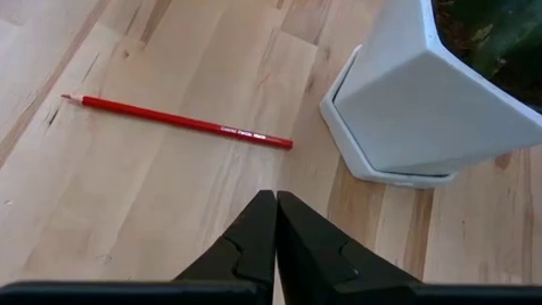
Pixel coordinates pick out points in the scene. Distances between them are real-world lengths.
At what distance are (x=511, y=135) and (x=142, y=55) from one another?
0.819ft

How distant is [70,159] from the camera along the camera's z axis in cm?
24.3

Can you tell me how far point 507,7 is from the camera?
19.6 cm

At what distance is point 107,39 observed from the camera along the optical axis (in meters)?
0.280

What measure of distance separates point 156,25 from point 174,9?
0.023 m

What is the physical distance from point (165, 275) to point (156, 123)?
4.25 inches

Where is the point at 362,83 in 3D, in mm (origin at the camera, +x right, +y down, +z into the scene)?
(59, -45, 243)

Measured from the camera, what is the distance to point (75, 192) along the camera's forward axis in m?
0.237

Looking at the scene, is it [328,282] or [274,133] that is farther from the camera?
[274,133]

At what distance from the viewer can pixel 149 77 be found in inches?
11.01

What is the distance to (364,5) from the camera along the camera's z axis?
37.2cm

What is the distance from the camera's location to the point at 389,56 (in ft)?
0.702

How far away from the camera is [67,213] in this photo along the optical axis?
0.231 meters

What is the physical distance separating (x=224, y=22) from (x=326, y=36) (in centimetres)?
9.5

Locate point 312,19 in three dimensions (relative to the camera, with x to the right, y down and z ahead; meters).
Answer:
(0.038, -0.124, 0.346)

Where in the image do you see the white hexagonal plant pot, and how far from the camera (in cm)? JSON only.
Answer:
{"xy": [427, 108], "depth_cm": 21.1}

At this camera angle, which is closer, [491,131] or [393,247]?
[491,131]

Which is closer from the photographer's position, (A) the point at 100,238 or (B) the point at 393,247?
(A) the point at 100,238
